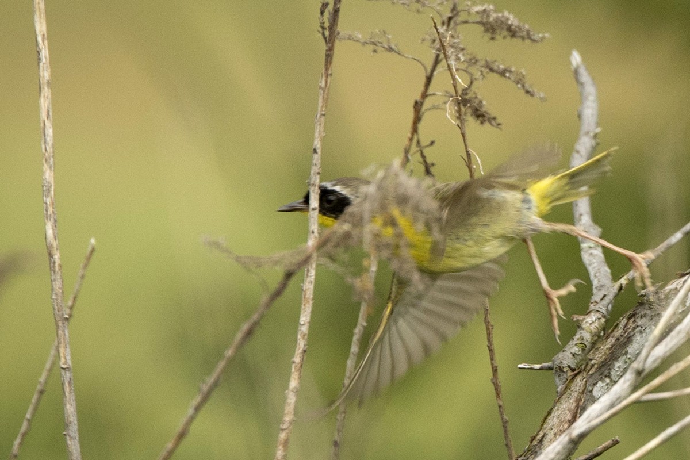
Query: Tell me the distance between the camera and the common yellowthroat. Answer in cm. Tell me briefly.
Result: Approximately 40 cm.
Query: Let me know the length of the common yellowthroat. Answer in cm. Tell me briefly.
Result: close to 13 cm
